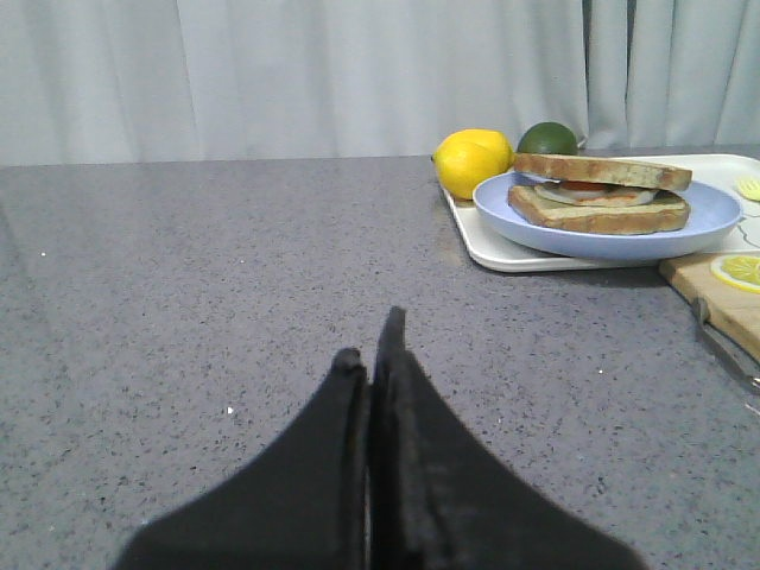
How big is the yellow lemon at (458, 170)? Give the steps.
Actual size ~ 5.8 cm
Opposite edges: (442, 185), (484, 147)
Apparent size = sqrt((484 - 442)**2 + (185 - 147)**2) = 57 px
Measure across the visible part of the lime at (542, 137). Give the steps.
Actual size ~ 5.6 cm
Opposite edges: (523, 137), (575, 138)
Apparent size = sqrt((575 - 523)**2 + (138 - 137)**2) = 52 px
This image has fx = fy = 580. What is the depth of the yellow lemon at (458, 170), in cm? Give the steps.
Depth = focal length * actual size / apparent size = 580 * 5.8 / 57 = 59.0 cm
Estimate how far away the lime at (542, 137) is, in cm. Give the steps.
Depth = focal length * actual size / apparent size = 580 * 5.6 / 52 = 62.5 cm
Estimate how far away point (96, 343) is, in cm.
40.7
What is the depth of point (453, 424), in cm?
8.9
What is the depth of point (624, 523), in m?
0.27
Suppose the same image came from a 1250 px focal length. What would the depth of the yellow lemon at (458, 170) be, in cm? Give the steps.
Depth = focal length * actual size / apparent size = 1250 * 5.8 / 57 = 127.2 cm
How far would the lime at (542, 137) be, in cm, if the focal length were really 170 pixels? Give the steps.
Depth = focal length * actual size / apparent size = 170 * 5.6 / 52 = 18.3 cm
